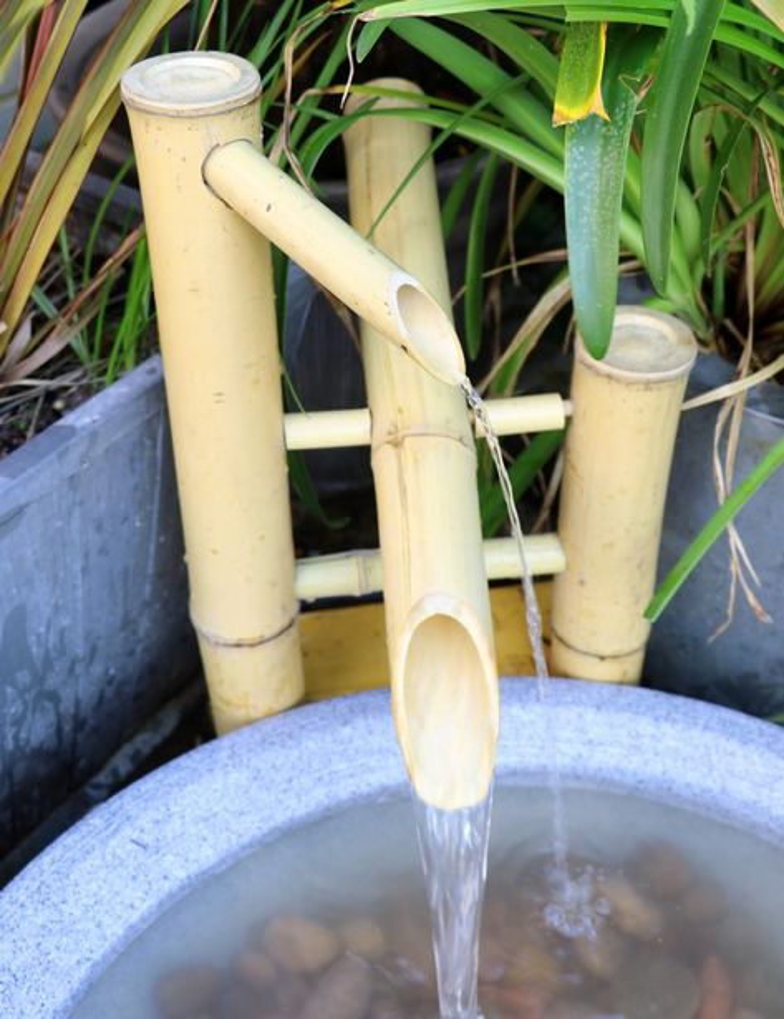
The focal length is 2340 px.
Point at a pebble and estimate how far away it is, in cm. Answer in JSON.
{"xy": [300, 943], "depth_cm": 143.5}
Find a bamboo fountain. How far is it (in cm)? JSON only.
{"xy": [401, 424], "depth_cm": 134.8}
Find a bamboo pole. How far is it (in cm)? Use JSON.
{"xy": [425, 492], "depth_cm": 129.4}
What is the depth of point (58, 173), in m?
1.405
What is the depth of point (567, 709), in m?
1.497
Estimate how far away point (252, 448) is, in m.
1.413
